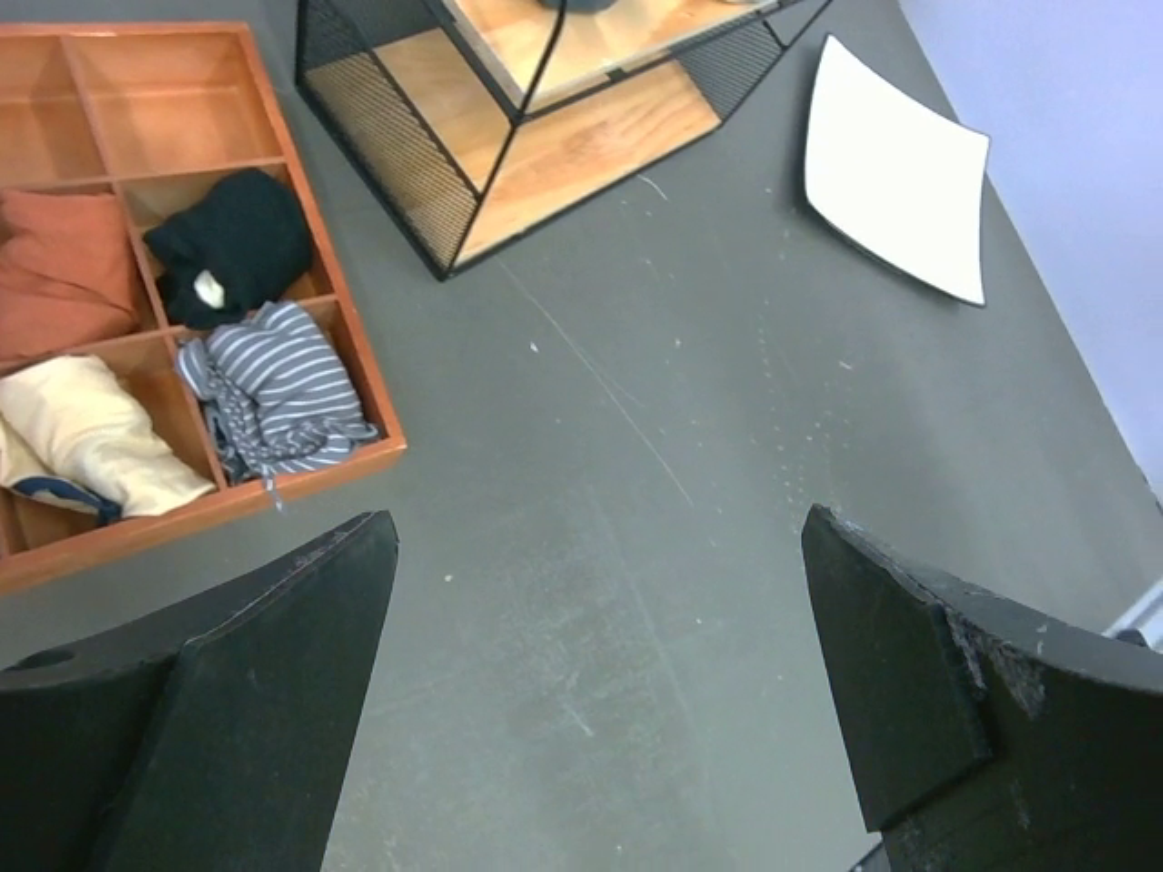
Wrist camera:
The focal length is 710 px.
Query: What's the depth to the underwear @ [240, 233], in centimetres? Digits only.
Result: 35.0
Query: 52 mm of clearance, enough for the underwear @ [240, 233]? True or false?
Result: false
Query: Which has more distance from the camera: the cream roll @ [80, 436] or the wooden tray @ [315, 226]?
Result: wooden tray
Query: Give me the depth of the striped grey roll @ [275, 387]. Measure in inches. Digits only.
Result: 13.5
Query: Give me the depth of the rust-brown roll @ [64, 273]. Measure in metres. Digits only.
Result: 0.332
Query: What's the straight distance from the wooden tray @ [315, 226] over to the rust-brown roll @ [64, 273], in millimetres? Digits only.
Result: 118
